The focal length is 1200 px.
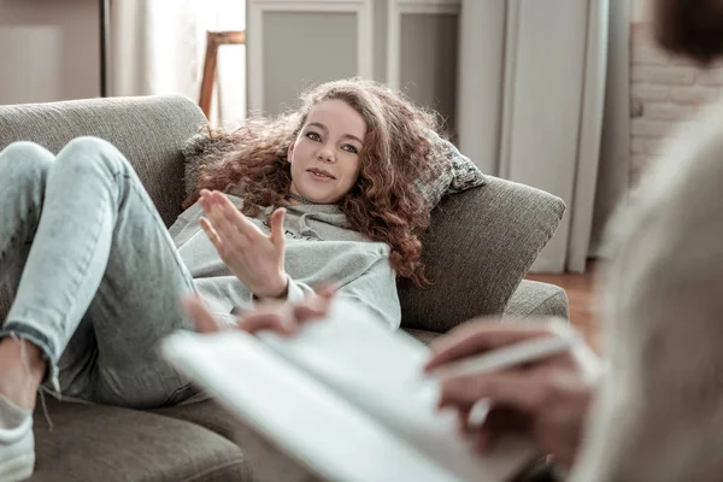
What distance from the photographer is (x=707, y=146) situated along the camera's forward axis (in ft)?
2.20

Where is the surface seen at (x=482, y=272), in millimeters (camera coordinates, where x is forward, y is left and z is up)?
(2223, -225, -59)

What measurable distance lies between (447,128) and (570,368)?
3.49 meters

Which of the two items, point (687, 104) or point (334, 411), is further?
point (687, 104)

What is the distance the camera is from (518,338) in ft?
3.14

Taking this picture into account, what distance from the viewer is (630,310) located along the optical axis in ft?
2.22

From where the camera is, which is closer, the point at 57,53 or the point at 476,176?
the point at 476,176

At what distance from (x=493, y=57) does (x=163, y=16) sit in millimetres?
1274

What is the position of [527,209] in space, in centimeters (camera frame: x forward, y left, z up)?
(231, -32, 6)

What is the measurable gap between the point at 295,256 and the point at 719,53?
1.48 metres

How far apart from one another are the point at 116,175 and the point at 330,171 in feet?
1.83

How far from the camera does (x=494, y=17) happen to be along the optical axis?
4.16 m

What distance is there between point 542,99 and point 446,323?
204cm

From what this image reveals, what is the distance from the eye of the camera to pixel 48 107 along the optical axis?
2.30 meters

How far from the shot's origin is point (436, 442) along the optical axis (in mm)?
896

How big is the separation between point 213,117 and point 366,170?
2511 millimetres

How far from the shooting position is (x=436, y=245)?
2297 mm

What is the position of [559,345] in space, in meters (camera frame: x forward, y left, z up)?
(0.91, -0.15, -0.08)

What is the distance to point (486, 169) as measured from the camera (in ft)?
14.0

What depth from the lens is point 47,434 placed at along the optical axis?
1644 millimetres

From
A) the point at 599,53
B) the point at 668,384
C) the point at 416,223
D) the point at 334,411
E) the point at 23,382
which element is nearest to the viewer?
the point at 668,384

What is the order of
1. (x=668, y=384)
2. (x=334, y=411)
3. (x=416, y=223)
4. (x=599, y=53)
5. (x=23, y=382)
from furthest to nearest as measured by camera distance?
(x=599, y=53)
(x=416, y=223)
(x=23, y=382)
(x=334, y=411)
(x=668, y=384)

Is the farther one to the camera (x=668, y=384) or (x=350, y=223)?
(x=350, y=223)
